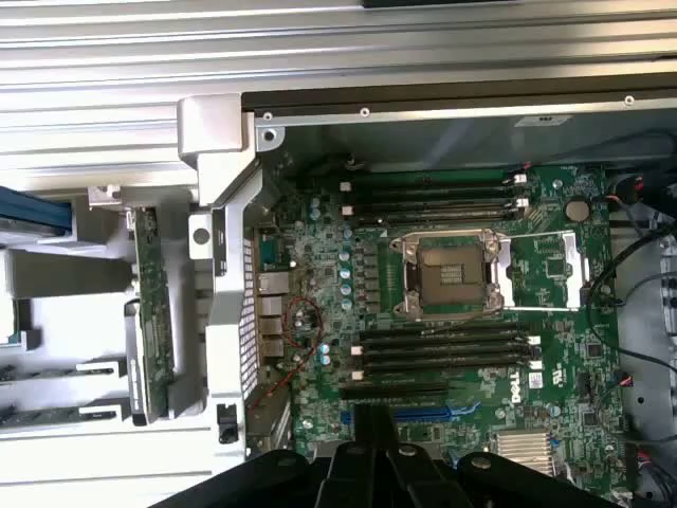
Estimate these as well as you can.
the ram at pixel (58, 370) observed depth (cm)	37
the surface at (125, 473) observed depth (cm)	37
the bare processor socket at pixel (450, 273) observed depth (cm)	36
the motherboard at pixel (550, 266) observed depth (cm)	36
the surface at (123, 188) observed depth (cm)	38
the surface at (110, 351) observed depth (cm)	37
